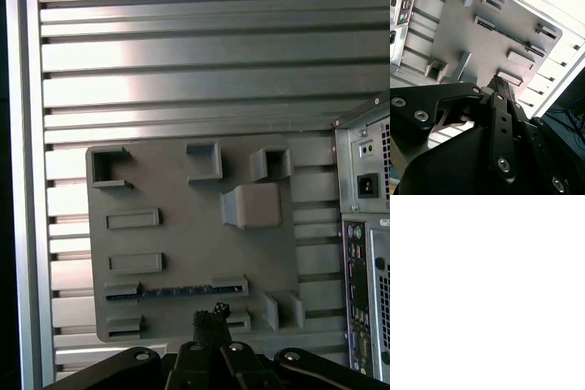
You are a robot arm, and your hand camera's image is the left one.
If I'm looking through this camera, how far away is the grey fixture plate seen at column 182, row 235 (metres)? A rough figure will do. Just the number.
0.34
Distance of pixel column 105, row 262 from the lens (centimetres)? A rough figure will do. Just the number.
33
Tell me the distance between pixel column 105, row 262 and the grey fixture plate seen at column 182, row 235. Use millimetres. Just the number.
84
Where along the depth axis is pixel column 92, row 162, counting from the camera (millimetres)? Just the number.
305
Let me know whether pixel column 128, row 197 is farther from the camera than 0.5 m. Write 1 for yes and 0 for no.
0
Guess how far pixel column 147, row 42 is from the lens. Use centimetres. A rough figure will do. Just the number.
36
